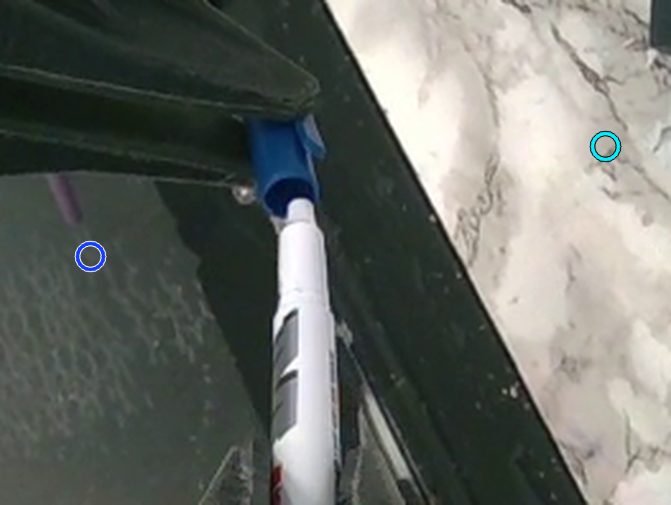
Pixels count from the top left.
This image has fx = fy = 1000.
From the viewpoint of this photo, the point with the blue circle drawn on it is 52.3 cm away.
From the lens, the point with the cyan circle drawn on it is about 34.6 cm away.
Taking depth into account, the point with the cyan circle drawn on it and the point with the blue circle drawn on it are 28.5 cm apart.
